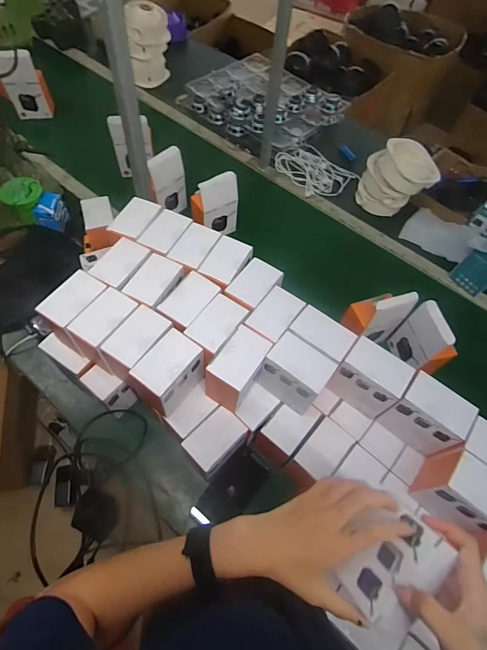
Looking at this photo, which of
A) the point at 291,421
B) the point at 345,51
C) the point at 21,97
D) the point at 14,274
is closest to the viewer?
the point at 291,421

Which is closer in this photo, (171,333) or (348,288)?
(171,333)

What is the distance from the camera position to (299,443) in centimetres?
61.5

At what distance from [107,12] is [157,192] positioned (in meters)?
0.39

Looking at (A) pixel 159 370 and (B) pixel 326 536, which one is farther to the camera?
(A) pixel 159 370

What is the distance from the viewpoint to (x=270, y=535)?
0.36 m

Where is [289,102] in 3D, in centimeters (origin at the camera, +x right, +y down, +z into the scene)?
(15.7, -75.9, 123.4)

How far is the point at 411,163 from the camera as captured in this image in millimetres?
902

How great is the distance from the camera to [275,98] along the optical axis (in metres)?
0.97

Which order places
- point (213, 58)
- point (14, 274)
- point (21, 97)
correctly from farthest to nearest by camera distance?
point (213, 58) > point (21, 97) > point (14, 274)

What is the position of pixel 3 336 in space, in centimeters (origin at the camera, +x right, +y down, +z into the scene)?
(-50.9, 2.4, 76.7)

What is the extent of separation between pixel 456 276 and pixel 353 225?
1.006ft

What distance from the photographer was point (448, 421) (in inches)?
21.07

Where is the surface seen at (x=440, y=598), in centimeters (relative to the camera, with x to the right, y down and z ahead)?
(19.5, 27.0, 35.8)

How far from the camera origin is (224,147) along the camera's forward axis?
1147mm

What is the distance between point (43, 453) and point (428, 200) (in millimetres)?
1590

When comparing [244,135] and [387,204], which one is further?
[244,135]

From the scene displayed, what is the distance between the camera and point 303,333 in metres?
0.59

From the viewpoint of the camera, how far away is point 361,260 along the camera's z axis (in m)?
1.01

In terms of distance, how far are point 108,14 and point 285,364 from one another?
562 mm

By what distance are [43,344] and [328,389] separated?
1.733 ft

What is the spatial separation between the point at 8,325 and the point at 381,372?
2.457 ft

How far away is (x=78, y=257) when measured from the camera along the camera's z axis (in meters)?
0.85
